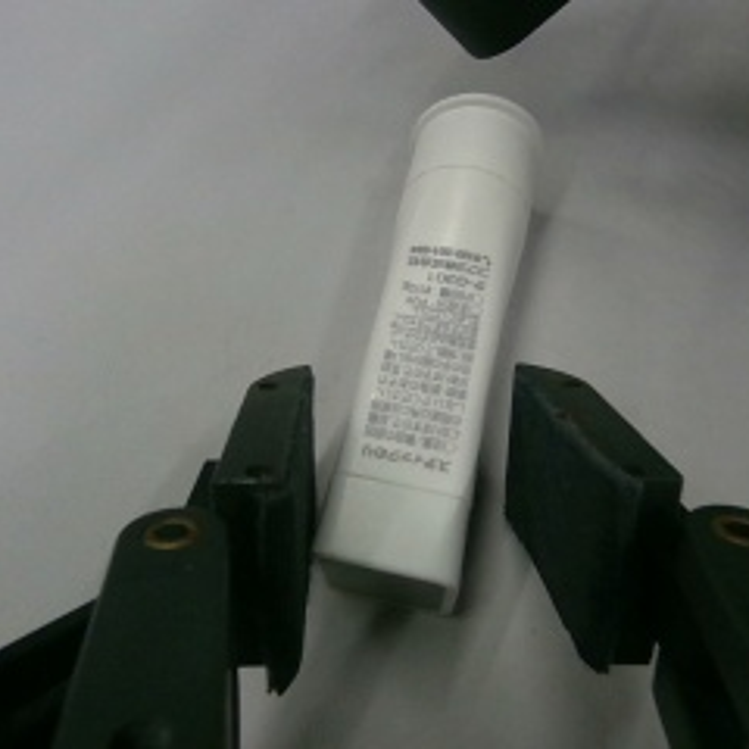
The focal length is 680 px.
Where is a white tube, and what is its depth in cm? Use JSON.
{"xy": [388, 544], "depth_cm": 9.3}
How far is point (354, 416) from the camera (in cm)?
9.2
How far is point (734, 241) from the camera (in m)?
0.139
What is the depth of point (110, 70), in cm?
18.4
